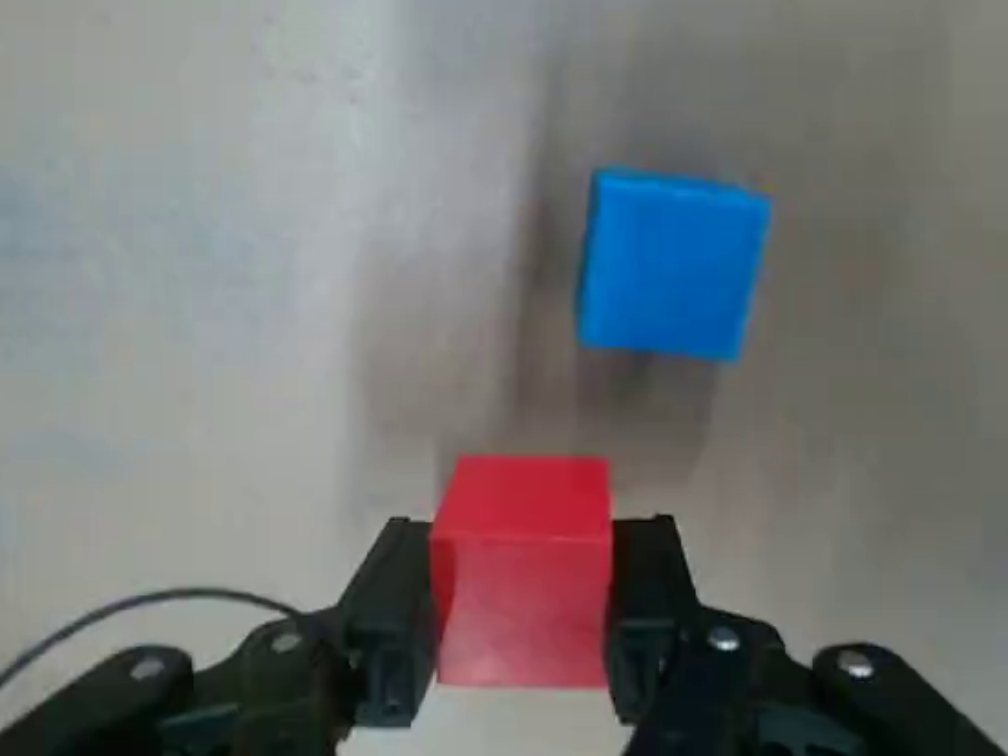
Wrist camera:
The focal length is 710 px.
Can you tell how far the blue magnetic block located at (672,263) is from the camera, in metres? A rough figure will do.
0.15 m.

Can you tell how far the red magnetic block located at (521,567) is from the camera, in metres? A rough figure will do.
0.12 m.

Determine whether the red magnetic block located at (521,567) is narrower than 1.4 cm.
No.

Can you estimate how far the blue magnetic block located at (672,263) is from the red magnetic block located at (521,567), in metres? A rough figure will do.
0.07 m.

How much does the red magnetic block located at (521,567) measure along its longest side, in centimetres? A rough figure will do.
4 cm.

